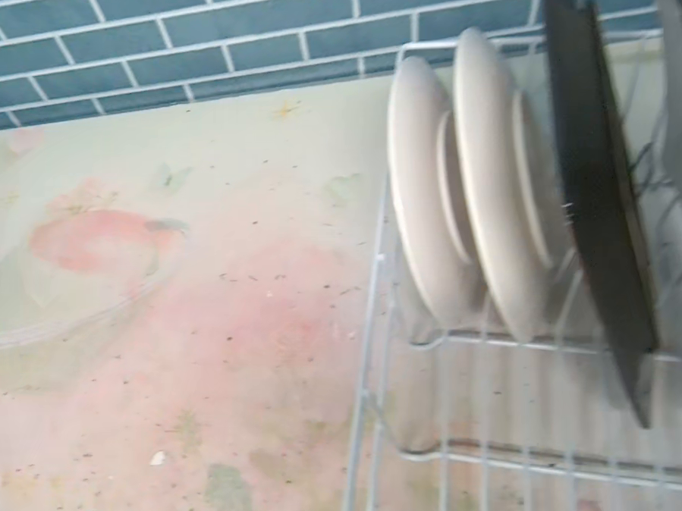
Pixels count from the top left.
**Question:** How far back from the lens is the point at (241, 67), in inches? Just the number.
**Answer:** 24.7

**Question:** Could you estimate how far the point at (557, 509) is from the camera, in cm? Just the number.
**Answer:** 33.9

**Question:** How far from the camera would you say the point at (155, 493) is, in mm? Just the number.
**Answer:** 371

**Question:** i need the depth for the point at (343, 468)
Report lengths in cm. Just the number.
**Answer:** 36.8

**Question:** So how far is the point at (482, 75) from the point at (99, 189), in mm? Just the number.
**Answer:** 435

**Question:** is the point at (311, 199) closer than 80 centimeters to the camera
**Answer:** Yes.

